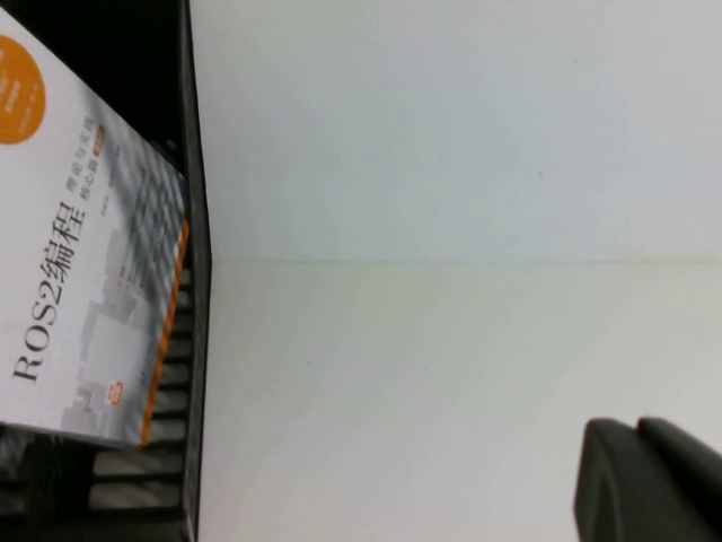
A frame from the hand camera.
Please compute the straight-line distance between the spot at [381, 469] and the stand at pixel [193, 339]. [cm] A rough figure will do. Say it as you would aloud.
seventeen centimetres

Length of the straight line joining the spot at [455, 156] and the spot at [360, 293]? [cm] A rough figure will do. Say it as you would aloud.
fifteen centimetres

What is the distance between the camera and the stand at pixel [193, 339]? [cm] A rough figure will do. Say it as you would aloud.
fifty centimetres

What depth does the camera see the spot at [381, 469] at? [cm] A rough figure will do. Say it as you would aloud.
fifty-two centimetres

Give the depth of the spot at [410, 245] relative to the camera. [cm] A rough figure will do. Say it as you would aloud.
sixty-two centimetres

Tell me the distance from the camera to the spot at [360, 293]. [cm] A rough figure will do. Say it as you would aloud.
sixty-one centimetres

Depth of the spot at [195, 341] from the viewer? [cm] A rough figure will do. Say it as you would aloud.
fifty-one centimetres

